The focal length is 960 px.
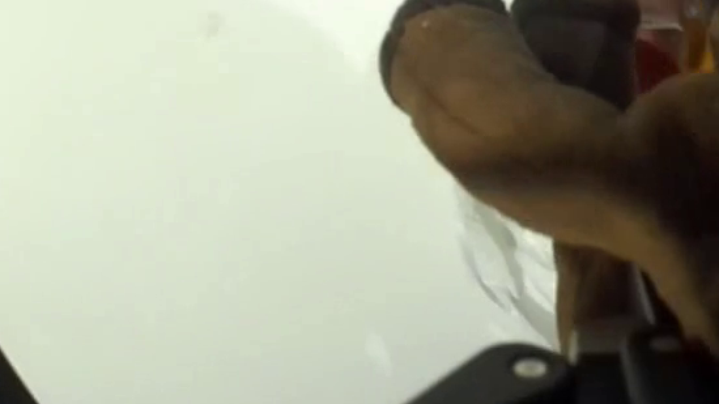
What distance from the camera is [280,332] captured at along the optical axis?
1.694ft

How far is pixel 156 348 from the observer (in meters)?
0.543

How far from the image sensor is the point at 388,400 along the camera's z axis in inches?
20.39

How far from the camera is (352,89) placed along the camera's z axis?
1.449ft

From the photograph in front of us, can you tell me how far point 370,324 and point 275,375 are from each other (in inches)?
2.59

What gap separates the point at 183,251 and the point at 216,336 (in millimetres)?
51

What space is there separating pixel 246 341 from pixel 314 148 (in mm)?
123

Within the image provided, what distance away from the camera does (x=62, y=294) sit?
0.542 m

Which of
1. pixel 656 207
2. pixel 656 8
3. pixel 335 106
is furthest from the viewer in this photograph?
pixel 335 106

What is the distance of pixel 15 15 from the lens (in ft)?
1.549

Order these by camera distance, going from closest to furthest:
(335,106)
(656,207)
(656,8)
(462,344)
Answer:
(656,207) → (656,8) → (335,106) → (462,344)

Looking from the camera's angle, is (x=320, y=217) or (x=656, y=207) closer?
(x=656, y=207)

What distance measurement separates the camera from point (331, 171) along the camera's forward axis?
464 millimetres

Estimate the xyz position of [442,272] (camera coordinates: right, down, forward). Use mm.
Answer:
(41, 35, 474)

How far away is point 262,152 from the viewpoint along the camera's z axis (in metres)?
0.470

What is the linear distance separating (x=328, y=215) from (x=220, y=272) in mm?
70

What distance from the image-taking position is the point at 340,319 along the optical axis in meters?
0.502

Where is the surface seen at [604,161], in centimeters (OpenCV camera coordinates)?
(3.4, -0.6, 13.1)

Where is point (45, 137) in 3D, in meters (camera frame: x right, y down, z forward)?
(-0.149, -0.032, 0.499)

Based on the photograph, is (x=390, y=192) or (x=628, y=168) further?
(x=390, y=192)

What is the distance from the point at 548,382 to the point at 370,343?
393 millimetres

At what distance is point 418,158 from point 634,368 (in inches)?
13.10
